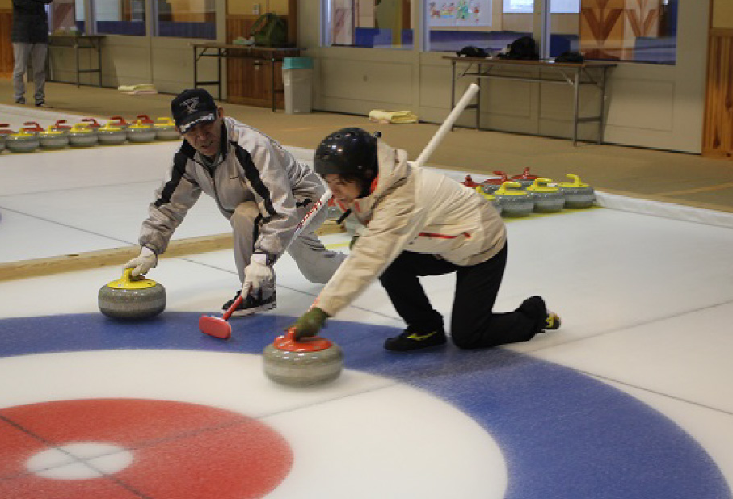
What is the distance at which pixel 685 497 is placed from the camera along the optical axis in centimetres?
337

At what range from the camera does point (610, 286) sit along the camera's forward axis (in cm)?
595

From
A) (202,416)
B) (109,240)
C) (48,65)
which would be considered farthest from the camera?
(48,65)

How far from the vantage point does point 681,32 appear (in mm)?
10829

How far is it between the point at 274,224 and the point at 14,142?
6763 mm

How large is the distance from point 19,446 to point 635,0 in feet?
29.1

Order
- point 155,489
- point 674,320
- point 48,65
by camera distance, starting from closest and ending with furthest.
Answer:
point 155,489 → point 674,320 → point 48,65

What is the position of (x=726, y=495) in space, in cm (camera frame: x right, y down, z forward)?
(106, 72, 340)

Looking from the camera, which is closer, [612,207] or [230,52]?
[612,207]

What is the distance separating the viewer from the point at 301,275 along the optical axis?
6.25 meters

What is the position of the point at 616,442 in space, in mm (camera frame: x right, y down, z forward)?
(824, 636, 3827)

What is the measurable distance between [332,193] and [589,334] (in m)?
1.37

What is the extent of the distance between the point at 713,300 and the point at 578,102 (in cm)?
603

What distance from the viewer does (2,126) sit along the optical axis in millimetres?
11259

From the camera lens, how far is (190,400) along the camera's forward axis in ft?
13.9

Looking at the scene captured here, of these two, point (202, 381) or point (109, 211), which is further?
point (109, 211)

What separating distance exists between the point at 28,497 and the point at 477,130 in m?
9.99

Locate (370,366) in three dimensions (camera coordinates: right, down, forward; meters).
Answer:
(0.02, 0.47, 4.62)

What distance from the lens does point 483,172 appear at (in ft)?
31.2

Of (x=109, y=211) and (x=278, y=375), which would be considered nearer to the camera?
(x=278, y=375)

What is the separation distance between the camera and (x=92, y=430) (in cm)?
392

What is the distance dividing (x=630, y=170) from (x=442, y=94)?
391cm

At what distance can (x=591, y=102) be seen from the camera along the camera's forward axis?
1177 cm
